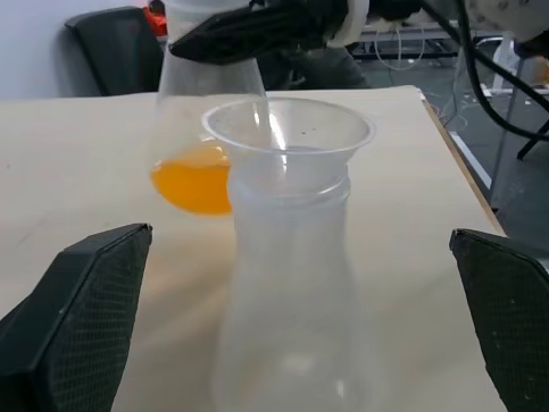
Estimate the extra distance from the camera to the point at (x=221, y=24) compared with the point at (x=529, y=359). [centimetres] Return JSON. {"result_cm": 15.2}
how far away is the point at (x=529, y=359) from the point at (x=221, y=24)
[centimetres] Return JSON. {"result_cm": 20.2}
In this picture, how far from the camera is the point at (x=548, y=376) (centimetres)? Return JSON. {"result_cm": 6.7}
